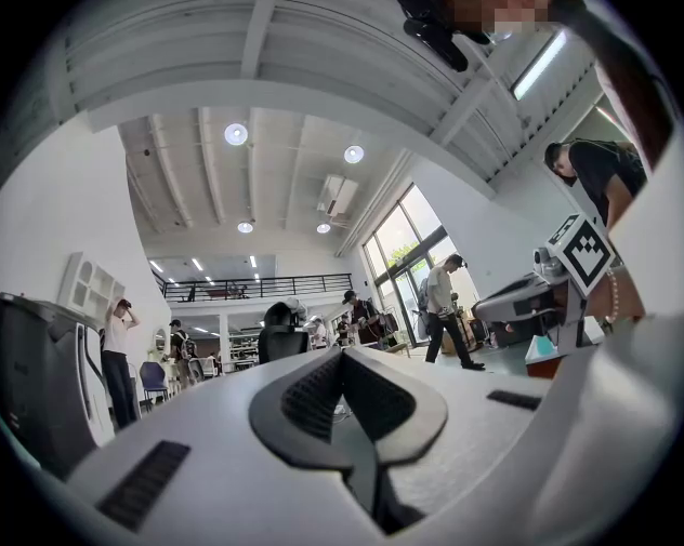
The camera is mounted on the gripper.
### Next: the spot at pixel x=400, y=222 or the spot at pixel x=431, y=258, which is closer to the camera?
the spot at pixel x=431, y=258

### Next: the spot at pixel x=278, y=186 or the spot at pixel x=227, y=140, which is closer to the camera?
the spot at pixel x=227, y=140

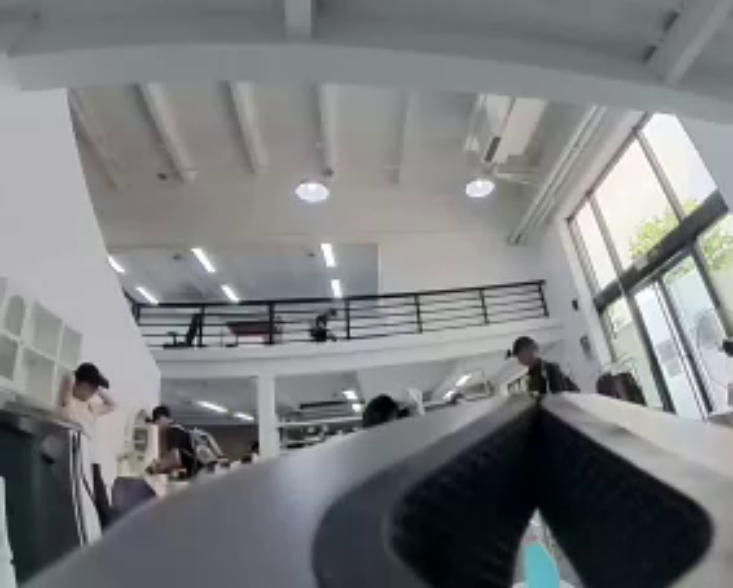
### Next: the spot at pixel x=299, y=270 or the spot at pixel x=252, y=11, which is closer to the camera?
the spot at pixel x=252, y=11

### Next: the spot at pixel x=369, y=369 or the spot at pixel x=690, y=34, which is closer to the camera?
the spot at pixel x=690, y=34

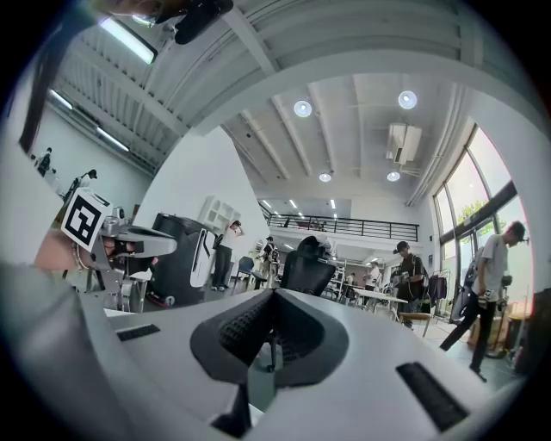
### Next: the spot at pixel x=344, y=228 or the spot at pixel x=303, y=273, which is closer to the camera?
the spot at pixel x=303, y=273

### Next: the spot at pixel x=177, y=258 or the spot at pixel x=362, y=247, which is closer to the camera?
the spot at pixel x=177, y=258

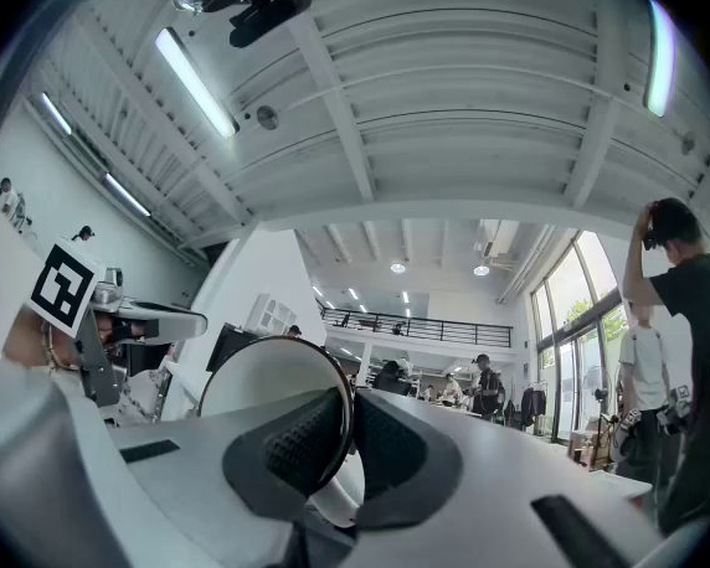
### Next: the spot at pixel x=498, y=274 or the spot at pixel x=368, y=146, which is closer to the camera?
the spot at pixel x=368, y=146

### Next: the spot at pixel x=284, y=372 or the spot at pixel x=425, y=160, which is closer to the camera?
the spot at pixel x=284, y=372

